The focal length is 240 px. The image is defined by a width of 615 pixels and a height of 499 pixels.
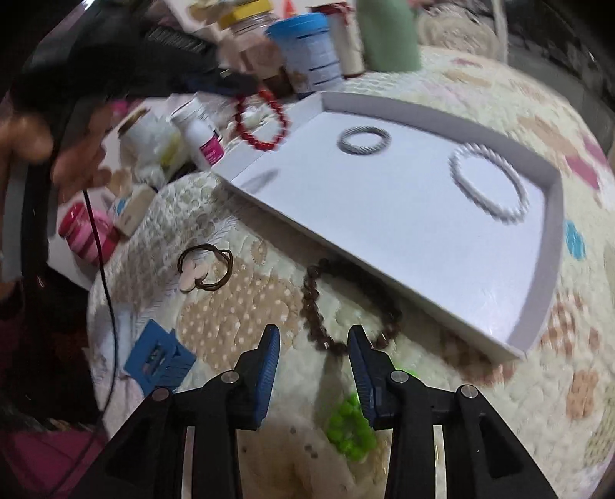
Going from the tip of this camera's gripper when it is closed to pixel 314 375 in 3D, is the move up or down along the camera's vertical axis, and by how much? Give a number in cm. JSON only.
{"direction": "down", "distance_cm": 3.2}

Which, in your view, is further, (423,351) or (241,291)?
(241,291)

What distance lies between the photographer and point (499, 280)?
5.13 inches

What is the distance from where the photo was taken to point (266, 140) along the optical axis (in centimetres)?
28.0

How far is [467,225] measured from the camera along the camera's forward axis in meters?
0.156

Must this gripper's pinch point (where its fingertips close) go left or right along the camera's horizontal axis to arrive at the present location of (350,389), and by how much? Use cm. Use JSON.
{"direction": "right", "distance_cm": 2.5}

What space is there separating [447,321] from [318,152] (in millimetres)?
225

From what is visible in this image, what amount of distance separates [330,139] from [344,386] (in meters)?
0.264

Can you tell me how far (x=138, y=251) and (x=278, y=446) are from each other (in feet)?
1.070

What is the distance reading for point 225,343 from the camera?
0.176 m

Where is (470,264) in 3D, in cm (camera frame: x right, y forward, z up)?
(11.6, 14.3, 0.5)

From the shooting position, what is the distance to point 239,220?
237mm

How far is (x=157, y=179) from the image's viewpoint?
1.068 feet

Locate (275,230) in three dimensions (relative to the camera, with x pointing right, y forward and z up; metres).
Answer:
(-0.031, 0.214, 0.038)

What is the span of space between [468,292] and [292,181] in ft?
0.642

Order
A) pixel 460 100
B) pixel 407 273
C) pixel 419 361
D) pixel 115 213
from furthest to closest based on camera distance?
pixel 115 213, pixel 460 100, pixel 407 273, pixel 419 361

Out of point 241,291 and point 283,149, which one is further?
point 283,149

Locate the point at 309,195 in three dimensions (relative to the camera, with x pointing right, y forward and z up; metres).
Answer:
(0.000, 0.219, 0.073)

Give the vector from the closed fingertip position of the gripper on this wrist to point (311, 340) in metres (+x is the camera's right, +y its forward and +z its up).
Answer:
(0.000, 0.029, -0.011)

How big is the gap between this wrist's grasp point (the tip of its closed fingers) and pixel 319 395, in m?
0.045

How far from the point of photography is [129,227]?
311 mm

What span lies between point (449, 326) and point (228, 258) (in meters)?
0.192

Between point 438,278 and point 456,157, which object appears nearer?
point 438,278

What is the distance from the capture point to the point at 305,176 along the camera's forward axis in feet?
0.772

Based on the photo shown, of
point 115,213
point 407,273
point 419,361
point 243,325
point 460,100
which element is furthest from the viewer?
point 115,213

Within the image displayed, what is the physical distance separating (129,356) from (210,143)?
298mm

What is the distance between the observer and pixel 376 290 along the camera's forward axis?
160mm
